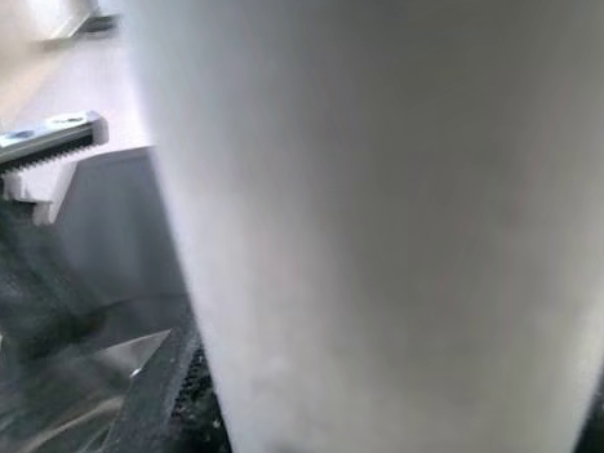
Input: depth from camera for point (145, 418)
I need it in mm.
Output: About 63mm.
Input: Between the spot at pixel (416, 189) and point (213, 97), how far is it (mm)?
Output: About 19mm.
Input: Estimate the real-world distance between point (541, 354) and point (416, 198). I need it in mm.
Output: About 24mm.
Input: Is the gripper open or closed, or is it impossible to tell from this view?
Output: Impossible to tell
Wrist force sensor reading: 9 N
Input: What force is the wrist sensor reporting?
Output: The wrist sensor is reporting a force of 9 N.
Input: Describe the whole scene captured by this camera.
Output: A large, smooth, pale grey surface fills most of the view, very close to the camera and out of focus. To its left are dark grey and black parts, including a piece with a toothed edge, and a bright, blurry background shows at the upper left.
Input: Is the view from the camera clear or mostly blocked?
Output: The view is mostly blocked by something close to the camera.
